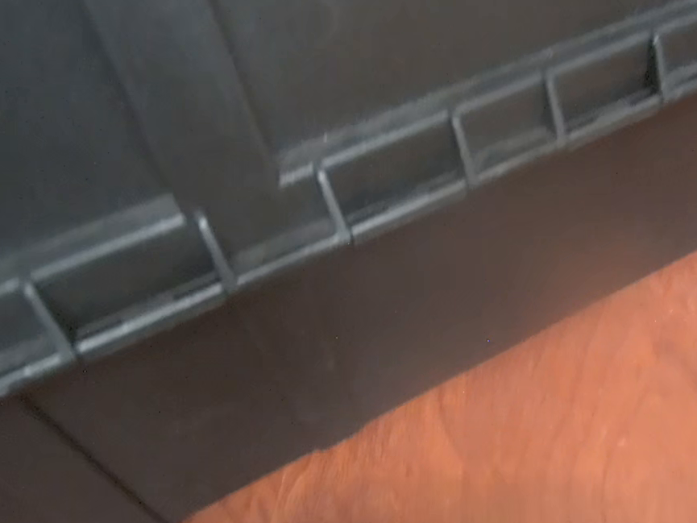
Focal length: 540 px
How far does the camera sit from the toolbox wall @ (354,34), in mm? 115 millimetres.
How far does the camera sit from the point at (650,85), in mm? 140 millimetres.
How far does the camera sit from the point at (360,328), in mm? 161 millimetres.
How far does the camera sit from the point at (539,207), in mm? 157 millimetres.
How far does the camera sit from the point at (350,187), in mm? 127 millimetres.
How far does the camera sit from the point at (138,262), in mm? 119 millimetres.
